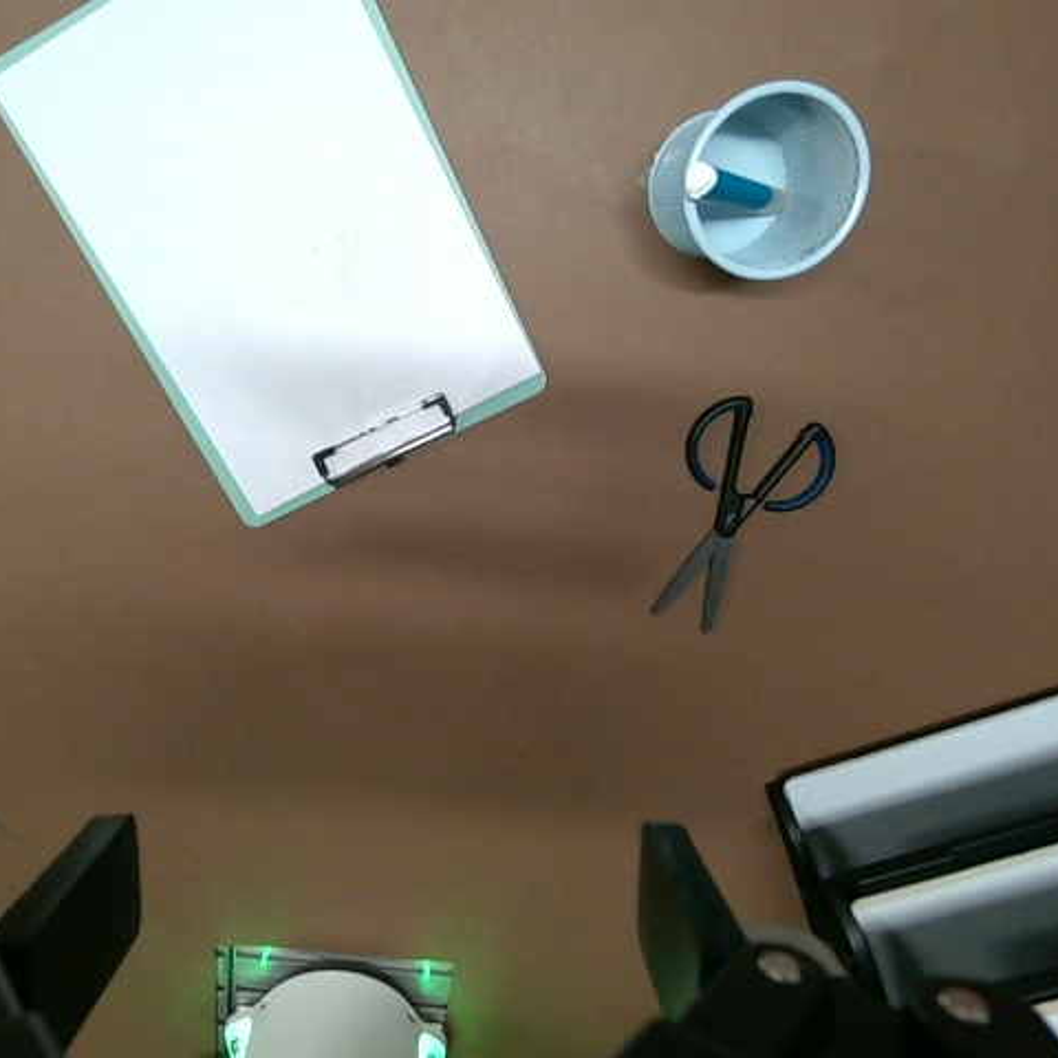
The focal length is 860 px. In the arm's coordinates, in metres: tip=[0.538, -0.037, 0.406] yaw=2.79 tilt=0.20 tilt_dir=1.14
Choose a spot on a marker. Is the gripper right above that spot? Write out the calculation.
Marker: at (748, 184)
Going straight down, the gripper lands at: (439, 431)
Gap right in the image ~ 0.163 m
Gap up in the image ~ 0.142 m
Image right, in the arm's axes = (cos(yaw), sin(yaw)) = (cos(2.79), sin(2.79)) = (-0.939, 0.344)
Image up, in the arm's axes = (-sin(yaw), cos(yaw)) = (-0.344, -0.939)
Move = gap right * image right + gap up * image up = 0.163 * (-0.939, 0.344) + 0.142 * (-0.344, -0.939) = (-0.202, -0.077) m
Target = tip + move = (0.538, -0.037) + (-0.202, -0.077) = (0.336, -0.114) m
Length of the move = sqrt((-0.202)**2 + (-0.077)**2) = 0.216 m
Lined up (within 0.02 m)? 0.216 >= 0.02, so no
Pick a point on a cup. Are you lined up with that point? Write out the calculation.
Cup: at (810, 133)
Going straight down, the gripper lands at: (439, 431)
Gap right in the image ~ 0.196 m
Gap up in the image ~ 0.168 m
Image right, in the arm's axes = (cos(yaw), sin(yaw)) = (cos(2.79), sin(2.79)) = (-0.939, 0.344)
Image up, in the arm's axes = (-sin(yaw), cos(yaw)) = (-0.344, -0.939)
Move = gap right * image right + gap up * image up = 0.196 * (-0.939, 0.344) + 0.168 * (-0.344, -0.939) = (-0.242, -0.090) m
Target = tip + move = (0.538, -0.037) + (-0.242, -0.090) = (0.296, -0.127) m
Length of the move = sqrt((-0.242)**2 + (-0.090)**2) = 0.258 m
Lined up (within 0.02 m)? 0.258 >= 0.02, so no
